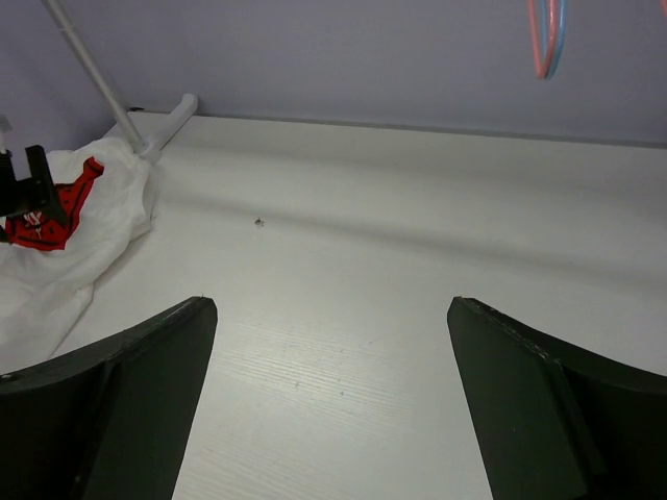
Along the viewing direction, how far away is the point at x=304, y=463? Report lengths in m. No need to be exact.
0.41 m
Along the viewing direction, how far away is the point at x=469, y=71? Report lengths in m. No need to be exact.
0.65 m
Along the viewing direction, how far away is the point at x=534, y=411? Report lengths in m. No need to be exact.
0.09 m
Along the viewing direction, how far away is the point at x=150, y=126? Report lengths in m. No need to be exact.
0.89 m
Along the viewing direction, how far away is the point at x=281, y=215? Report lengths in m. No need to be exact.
0.64 m
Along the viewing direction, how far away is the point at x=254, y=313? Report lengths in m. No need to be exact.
0.53 m
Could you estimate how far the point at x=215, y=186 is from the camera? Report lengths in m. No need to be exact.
0.72 m
